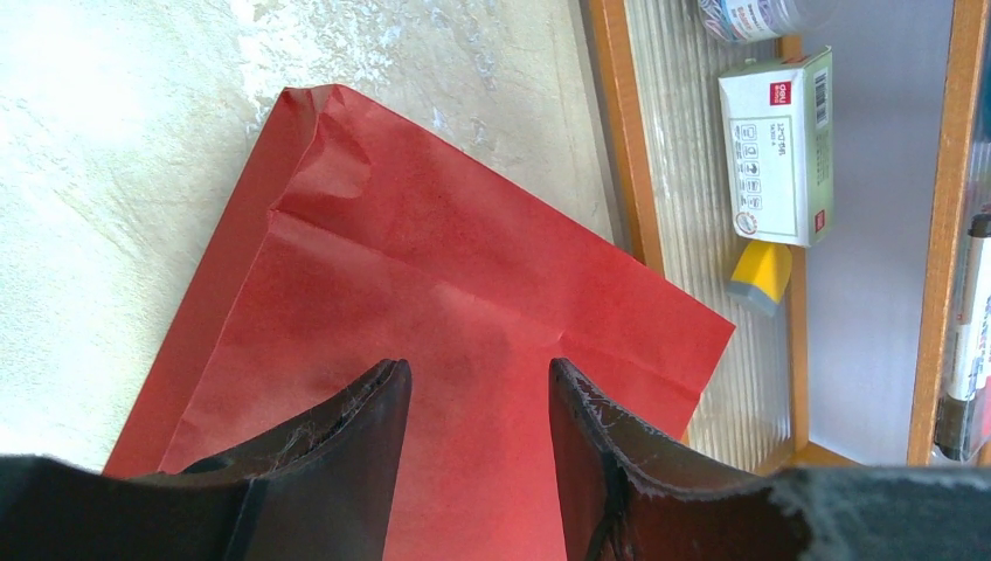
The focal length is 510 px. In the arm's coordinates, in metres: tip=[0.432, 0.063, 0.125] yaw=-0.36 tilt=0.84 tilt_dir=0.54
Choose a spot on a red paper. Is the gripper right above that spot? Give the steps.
Red paper: pixel (387, 254)
Where the gripper would land: (422, 335)
Gap right in the image ≈ -0.013 m
Gap up in the image ≈ 0.031 m
Image right, in the arm's axes = (cos(yaw), sin(yaw)) = (cos(-0.36), sin(-0.36)) = (0.936, -0.352)
Image up, in the arm's axes = (-sin(yaw), cos(yaw)) = (0.352, 0.936)
Move = gap right × image right + gap up × image up = -0.013 × (0.936, -0.352) + 0.031 × (0.352, 0.936) = (-0.001, 0.034) m
Goal = tip + move = (0.432, 0.063) + (-0.001, 0.034) = (0.431, 0.097) m
Distance to move = √((-0.001)² + 0.034²) = 0.034 m
Lined up (within 0.02 m)? 0.034 ≥ 0.02, so no
